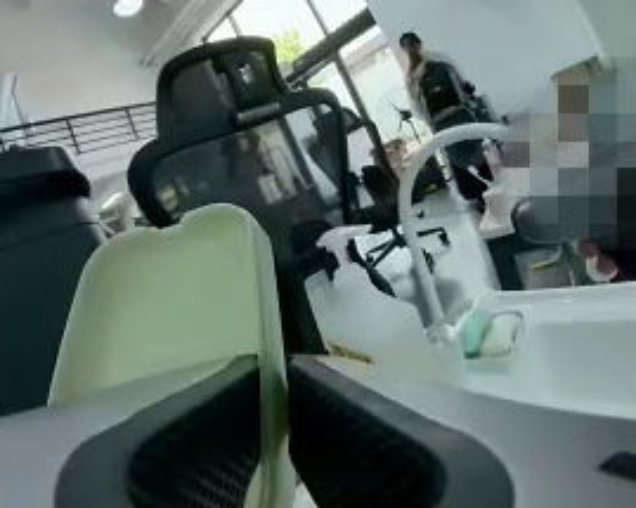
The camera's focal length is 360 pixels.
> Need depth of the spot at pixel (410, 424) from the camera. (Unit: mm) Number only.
75
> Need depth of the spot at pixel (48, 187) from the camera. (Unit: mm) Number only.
409
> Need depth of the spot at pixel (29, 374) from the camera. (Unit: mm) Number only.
354
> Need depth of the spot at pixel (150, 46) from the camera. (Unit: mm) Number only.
5595
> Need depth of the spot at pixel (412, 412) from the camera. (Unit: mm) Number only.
79
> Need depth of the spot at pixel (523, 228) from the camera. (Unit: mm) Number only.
199
